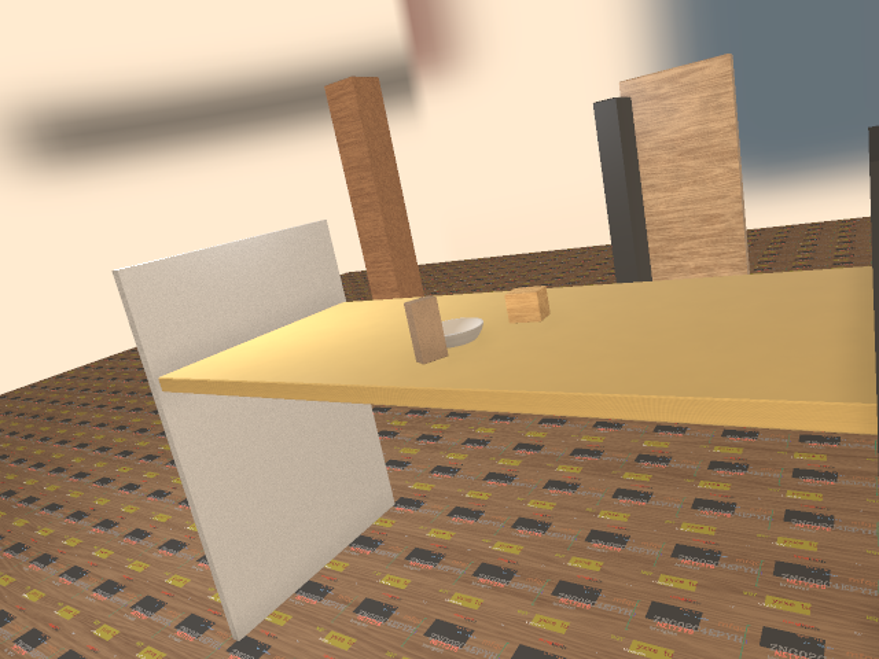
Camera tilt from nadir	76 deg
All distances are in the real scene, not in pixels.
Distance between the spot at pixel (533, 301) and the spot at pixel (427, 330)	21 cm
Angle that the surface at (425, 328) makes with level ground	90 deg
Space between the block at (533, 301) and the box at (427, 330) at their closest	16 cm
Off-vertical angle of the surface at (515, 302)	0 deg
